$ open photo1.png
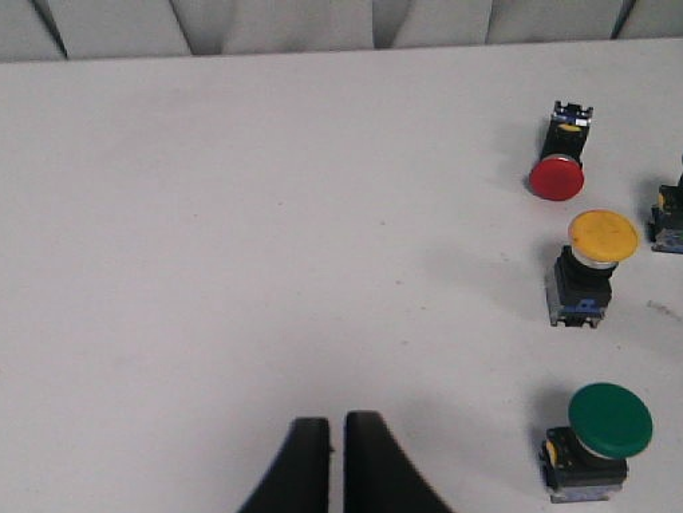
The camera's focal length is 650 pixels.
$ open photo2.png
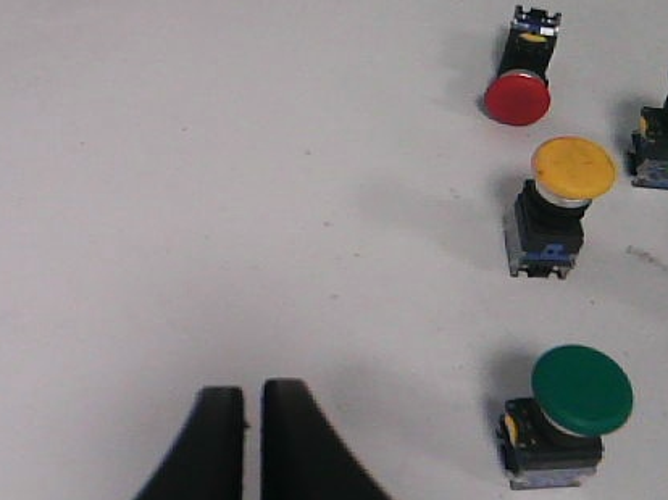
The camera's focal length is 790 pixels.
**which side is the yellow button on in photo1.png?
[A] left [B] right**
B

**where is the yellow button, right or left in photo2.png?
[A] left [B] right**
B

